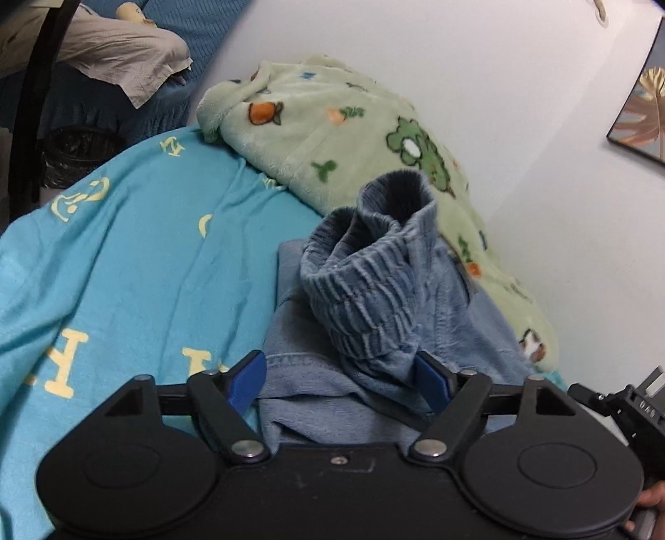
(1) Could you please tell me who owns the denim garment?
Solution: I can't tell from the photo.
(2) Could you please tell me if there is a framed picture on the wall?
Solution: Yes, there is, at the right.
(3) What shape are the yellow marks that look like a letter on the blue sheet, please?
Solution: Like a capital letter I.
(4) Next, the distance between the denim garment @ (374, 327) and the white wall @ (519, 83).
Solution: 126.1 centimeters
